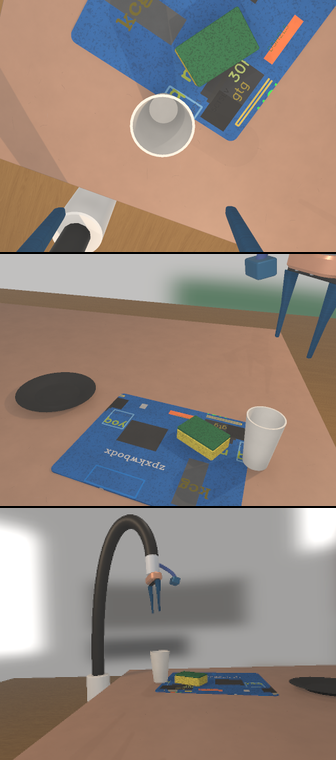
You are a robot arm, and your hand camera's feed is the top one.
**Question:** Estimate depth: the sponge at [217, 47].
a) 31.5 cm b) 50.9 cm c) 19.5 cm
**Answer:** a

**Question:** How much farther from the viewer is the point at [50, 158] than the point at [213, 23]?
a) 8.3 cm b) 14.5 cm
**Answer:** a

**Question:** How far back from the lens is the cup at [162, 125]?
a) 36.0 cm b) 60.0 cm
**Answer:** a

